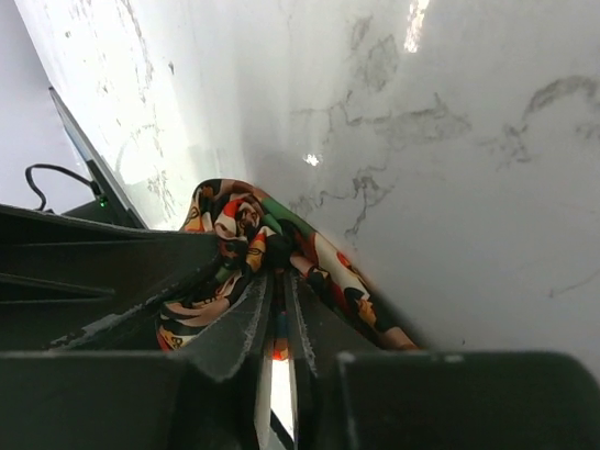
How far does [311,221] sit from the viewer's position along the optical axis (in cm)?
13.0

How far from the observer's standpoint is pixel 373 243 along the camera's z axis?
0.352 ft

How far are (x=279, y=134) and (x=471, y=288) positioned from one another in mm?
66

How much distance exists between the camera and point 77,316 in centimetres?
11.4

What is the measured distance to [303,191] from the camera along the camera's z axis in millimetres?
125

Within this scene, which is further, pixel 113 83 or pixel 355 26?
pixel 113 83

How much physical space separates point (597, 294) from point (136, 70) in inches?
8.50

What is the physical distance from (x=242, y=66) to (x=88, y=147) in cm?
53.5

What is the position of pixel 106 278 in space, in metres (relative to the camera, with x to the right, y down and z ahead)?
(-0.057, 0.016, 0.124)

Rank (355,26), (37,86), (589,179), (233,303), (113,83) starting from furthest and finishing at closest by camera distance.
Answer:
(37,86) > (113,83) > (233,303) > (355,26) > (589,179)

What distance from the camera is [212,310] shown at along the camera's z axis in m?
0.10

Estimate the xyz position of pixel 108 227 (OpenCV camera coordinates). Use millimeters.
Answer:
(-60, 1, 132)

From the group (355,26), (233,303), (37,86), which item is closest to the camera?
(355,26)

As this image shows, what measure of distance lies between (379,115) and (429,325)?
5.1cm

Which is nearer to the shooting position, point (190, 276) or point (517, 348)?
point (517, 348)

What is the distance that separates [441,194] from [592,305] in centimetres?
3.0

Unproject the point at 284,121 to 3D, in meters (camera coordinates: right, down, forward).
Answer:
(-0.004, -0.028, 0.116)

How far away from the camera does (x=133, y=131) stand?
0.28 m

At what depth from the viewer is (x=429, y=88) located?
0.07m

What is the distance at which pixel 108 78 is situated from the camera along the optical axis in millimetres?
280

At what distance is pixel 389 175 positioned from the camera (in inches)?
3.57

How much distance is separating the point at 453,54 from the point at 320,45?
33 mm

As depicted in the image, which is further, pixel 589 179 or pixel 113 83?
pixel 113 83
